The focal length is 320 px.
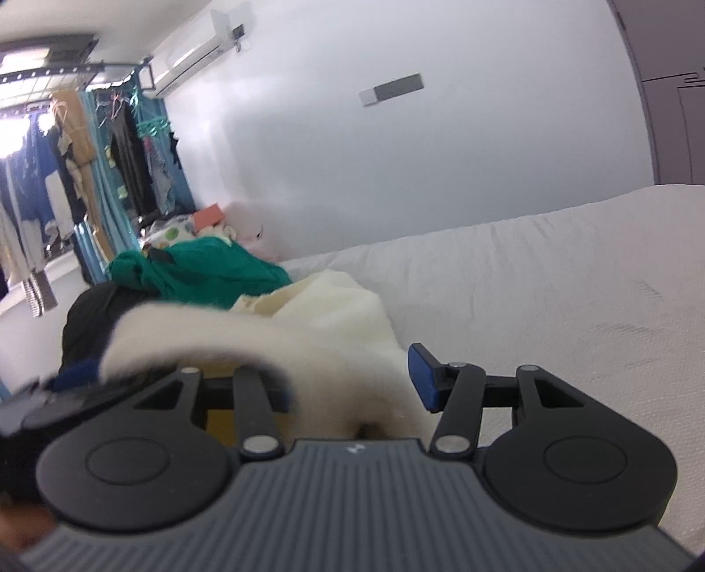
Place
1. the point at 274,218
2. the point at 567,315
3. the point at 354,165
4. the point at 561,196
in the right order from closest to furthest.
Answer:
the point at 567,315 → the point at 561,196 → the point at 354,165 → the point at 274,218

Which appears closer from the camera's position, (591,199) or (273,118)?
(591,199)

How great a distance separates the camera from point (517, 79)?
4.437ft

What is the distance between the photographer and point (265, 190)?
206.0 cm

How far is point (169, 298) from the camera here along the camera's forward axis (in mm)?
550

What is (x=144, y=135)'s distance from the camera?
1.498 metres

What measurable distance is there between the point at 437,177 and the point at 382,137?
0.375m

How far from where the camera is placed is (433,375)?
103 mm

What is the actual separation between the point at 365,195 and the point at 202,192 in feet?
4.239

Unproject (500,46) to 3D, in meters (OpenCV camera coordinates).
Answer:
(0.732, -1.208, 1.303)

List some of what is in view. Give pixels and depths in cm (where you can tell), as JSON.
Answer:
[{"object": "cream sweater", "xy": [335, 361]}, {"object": "white bed", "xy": [551, 285], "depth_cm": 47.4}]

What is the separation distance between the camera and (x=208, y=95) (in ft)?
6.285

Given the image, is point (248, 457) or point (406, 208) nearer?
point (248, 457)

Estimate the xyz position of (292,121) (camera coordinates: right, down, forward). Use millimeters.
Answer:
(-409, -943, 1820)

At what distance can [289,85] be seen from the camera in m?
1.730

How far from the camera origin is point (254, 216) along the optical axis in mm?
2170

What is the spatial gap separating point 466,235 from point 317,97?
1428 millimetres

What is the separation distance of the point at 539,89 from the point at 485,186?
0.633 m
